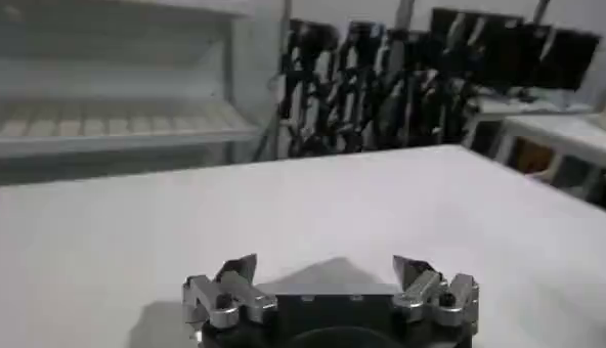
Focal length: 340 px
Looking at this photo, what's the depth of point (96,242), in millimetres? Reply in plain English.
Somewhere near 427 mm.
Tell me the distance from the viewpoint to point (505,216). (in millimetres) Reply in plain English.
Close to 620 mm.
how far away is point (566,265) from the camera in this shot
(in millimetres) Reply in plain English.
Approximately 498 mm.
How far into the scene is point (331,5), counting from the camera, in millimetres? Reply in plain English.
1646 mm, roughly.
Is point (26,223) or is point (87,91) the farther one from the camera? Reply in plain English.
That would be point (87,91).
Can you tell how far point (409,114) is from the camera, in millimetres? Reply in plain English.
1514 mm from the camera.
